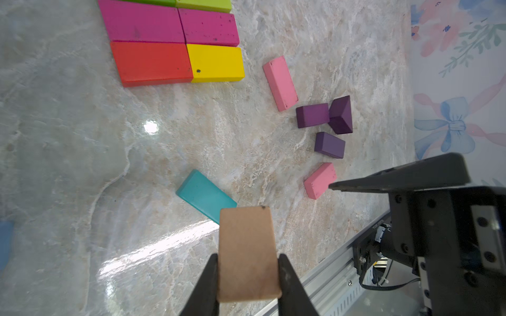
| the pink block at [276, 70] real width | 0.031 m |
| more distant: the purple block at [311, 114] or the small matte teal block at [197, 190] | the purple block |
| object width the purple block at [311, 114] | 0.028 m |
| depth reading for the pink block at [276, 70] | 0.225 m |
